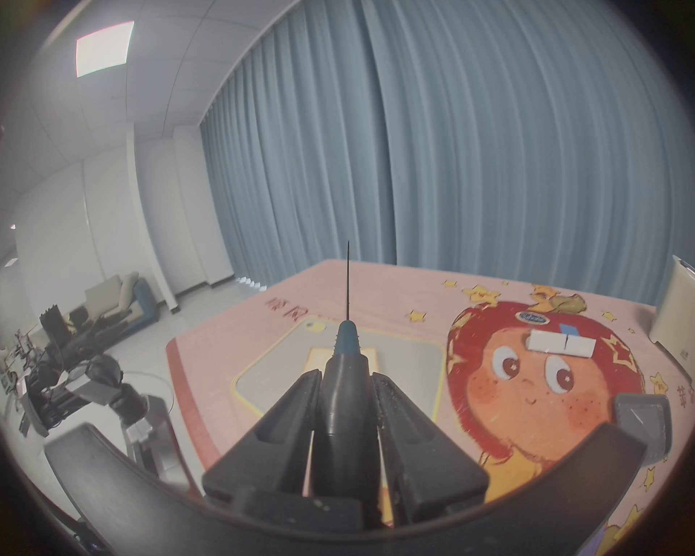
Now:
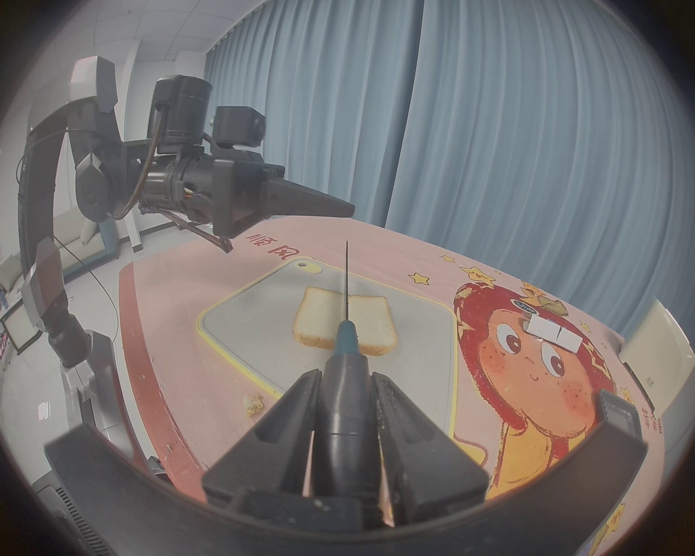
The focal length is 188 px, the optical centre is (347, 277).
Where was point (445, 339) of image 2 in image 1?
[432, 377]
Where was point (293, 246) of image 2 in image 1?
[303, 305]
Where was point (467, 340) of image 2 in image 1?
[456, 374]
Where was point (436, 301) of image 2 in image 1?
[428, 339]
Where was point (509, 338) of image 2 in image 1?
[507, 361]
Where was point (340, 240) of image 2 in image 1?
[343, 290]
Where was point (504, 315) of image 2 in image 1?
[504, 335]
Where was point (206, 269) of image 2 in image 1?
[235, 339]
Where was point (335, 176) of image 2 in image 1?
[340, 219]
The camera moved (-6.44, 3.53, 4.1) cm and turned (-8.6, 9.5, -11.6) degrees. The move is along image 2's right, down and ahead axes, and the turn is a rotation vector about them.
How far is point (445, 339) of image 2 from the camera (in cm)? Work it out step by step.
Same point in image 1: (432, 377)
Lens distortion: too large to triangulate
Depth by eye ~ 18.7 cm
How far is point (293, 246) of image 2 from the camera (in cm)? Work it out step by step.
Same point in image 1: (303, 305)
Lens distortion: small
Corrected for the turn = (303, 305) rotated by (8.6, -9.5, 11.6) degrees = (267, 264)
Shift in x = 267 - 293 = -26 px
Pixels from centre = 267 - 347 = -80 px
Depth = (focal length * move right - pixels from centre * move ahead) / shift = (188 * (-6.44) - (-80) * 4.1) / (-26) = (-1210.72 - (-328)) / (-26) = -882.72 / (-26) = 34.0 cm
